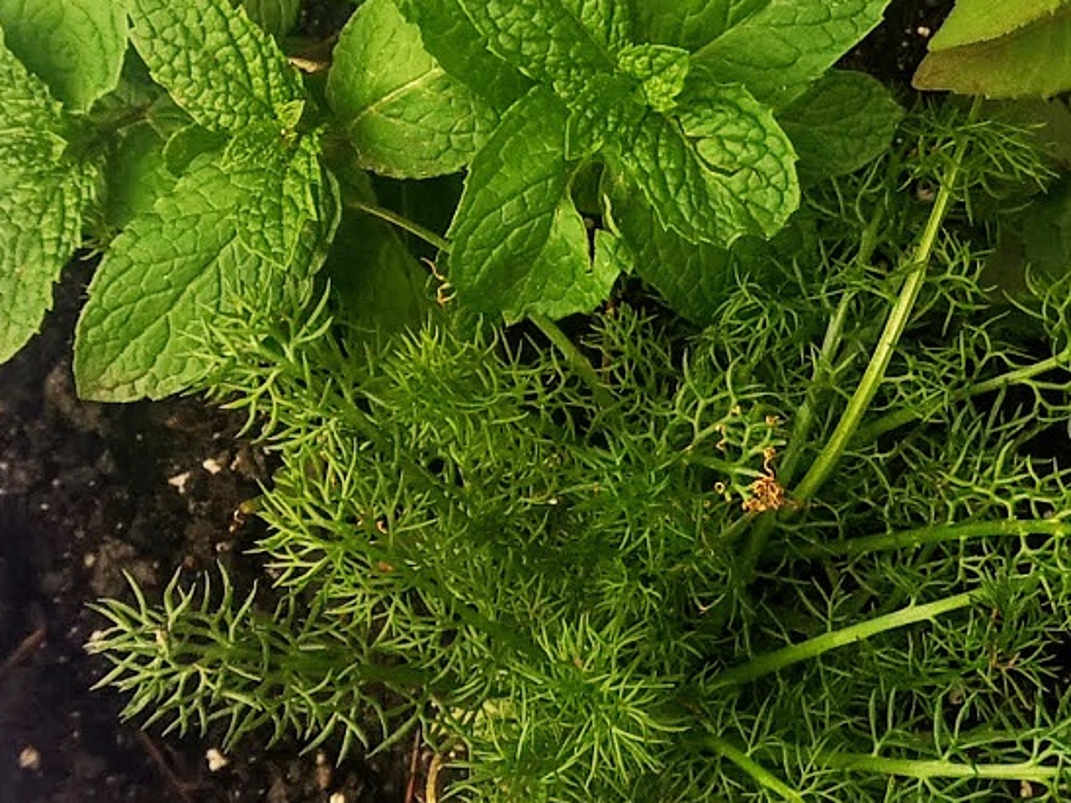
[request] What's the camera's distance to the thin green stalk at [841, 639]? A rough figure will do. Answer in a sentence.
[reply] It's about 0.38 metres away.
